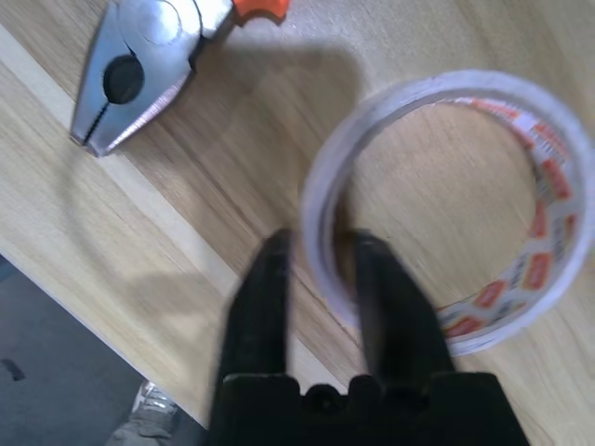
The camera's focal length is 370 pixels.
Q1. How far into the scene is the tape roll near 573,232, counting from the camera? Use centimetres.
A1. 10.8 cm

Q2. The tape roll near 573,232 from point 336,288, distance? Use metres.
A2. 0.072 m

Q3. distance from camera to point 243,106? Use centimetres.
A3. 10.1 cm

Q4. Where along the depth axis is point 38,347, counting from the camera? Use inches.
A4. 29.3 in

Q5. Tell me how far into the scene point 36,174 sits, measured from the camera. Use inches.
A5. 4.1 in

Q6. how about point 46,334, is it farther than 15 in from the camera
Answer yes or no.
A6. Yes

